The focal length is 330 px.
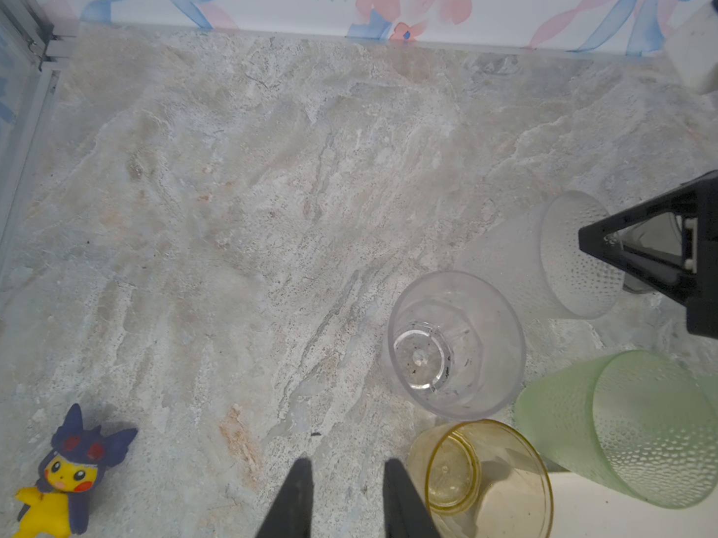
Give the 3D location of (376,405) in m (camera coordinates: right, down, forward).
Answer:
(0.014, 0.104, 0.266)

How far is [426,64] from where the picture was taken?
0.40 m

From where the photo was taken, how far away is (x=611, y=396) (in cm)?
18.9

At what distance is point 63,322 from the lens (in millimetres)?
261

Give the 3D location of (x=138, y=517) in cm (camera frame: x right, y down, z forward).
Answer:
(-15.6, 16.4, 22.3)

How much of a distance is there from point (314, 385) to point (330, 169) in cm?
19.5

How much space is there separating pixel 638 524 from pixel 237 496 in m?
0.31

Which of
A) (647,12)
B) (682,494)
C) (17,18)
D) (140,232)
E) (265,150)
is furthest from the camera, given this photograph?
(647,12)

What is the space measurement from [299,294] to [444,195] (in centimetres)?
17.3

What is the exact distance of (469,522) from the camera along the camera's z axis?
231mm

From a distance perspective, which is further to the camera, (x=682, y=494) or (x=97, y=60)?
(x=97, y=60)

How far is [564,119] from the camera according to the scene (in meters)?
0.39

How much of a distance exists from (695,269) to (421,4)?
14.78 inches

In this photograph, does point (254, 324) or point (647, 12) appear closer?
point (254, 324)

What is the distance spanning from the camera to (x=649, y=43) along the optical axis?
45.7cm

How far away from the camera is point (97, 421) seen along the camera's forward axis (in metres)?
0.24

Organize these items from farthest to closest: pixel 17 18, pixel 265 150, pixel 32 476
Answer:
pixel 17 18, pixel 265 150, pixel 32 476

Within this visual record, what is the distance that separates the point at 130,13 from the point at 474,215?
0.44 m

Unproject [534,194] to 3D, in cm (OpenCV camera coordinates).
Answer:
(18.1, -7.1, 35.2)

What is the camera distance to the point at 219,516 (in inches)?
8.98

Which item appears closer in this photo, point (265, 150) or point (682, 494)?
point (682, 494)

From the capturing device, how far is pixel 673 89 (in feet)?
1.40

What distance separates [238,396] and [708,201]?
30.4 centimetres
